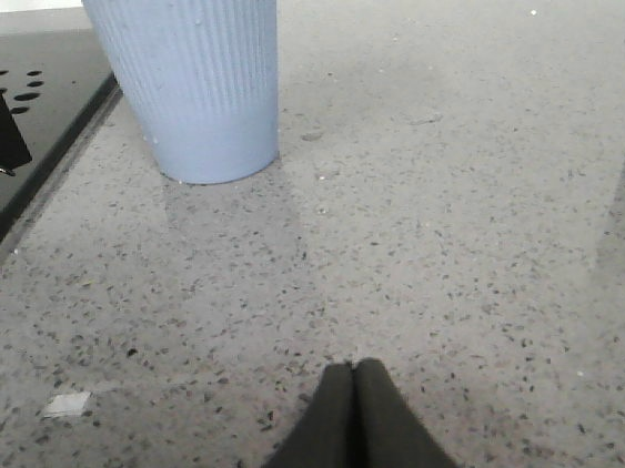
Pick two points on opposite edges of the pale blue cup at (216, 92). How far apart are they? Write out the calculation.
True size ≈ 6.2 cm
Edge pixels: (122, 92), (278, 92)
Size in the image = 278 - 122 = 156 px
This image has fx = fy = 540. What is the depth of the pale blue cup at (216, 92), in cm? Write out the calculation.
Distance from the camera = focal length × true size / size in the image = 540 × 6.2 / 156 = 21.5 cm
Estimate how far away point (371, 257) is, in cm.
19.6
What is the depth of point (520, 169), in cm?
24.1
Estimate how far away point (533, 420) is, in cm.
14.0
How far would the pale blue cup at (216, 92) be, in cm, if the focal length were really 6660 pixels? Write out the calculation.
Distance from the camera = focal length × true size / size in the image = 6660 × 6.2 / 156 = 264.7 cm
